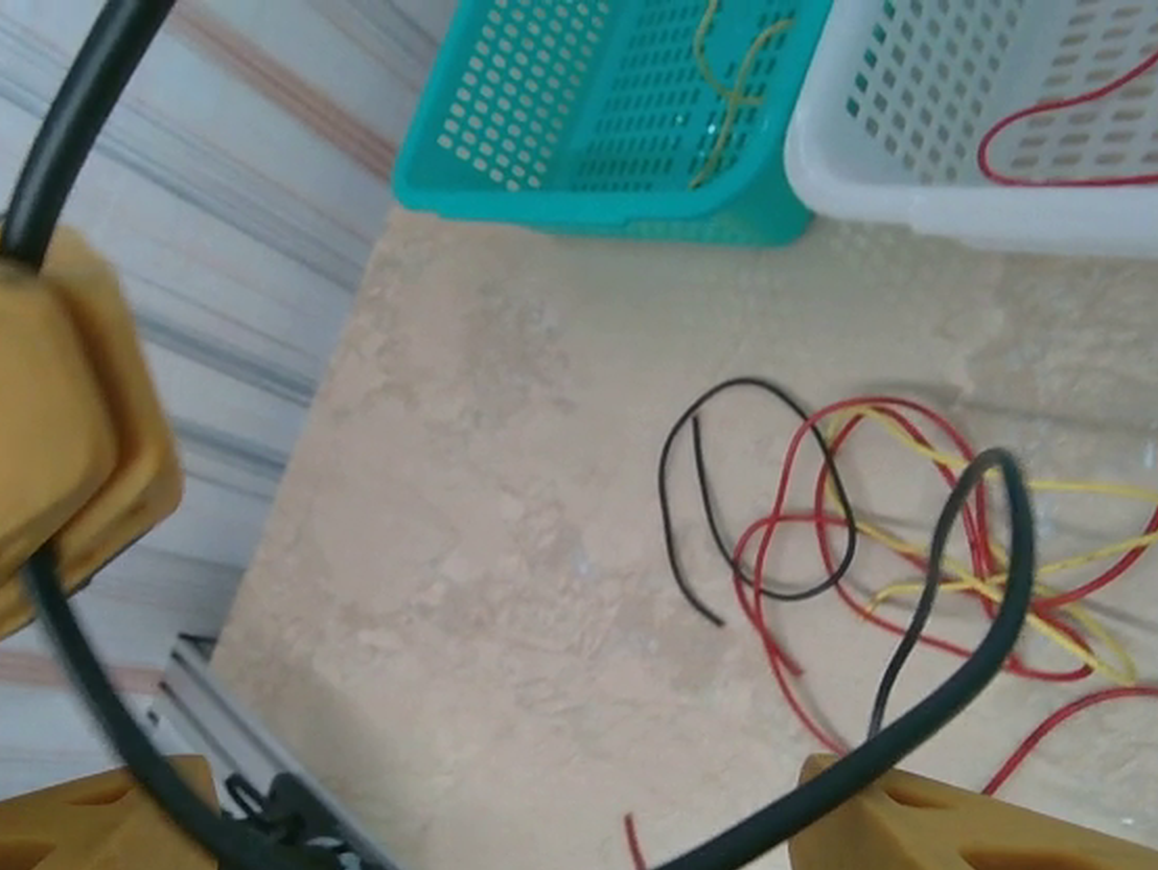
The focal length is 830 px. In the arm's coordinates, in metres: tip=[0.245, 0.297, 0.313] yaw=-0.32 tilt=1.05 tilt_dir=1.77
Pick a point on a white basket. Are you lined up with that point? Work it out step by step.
White basket: pixel (910, 78)
Spot straight below the gripper: (1033, 821)
Gap right in the image ≈ 0.029 m (as if seen from straight overhead; perspective puts the point's pixel left of the landing spot)
Gap up in the image ≈ 0.286 m
Image right, in the arm's axes = (cos(yaw), sin(yaw)) = (cos(-0.32), sin(-0.32)) = (0.949, -0.315)
Image up, in the arm's axes = (-sin(yaw), cos(yaw)) = (0.315, 0.949)
Move = gap right · image right + gap up · image up = 0.029 · (0.949, -0.315) + 0.286 · (0.315, 0.949) = (0.118, 0.262) m
Target = tip + move = (0.245, 0.297) + (0.118, 0.262) = (0.363, 0.559) m
Length of the move = √(0.118² + 0.262²) = 0.287 m
Lined up (within 0.02 m)? 0.287 ≥ 0.02, so no
